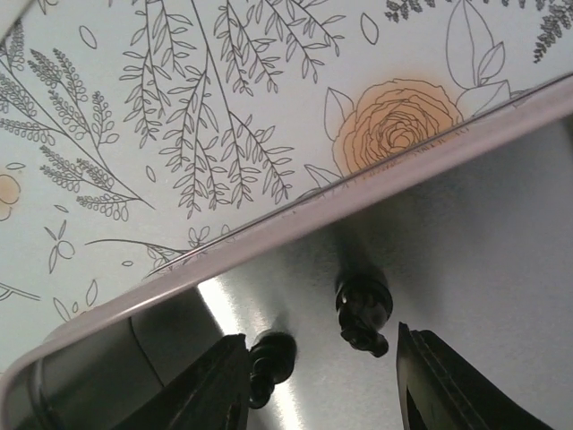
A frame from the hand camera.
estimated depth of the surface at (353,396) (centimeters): 13.5
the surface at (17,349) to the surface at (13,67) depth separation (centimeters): 2.1
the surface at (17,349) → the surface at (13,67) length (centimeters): 10.4
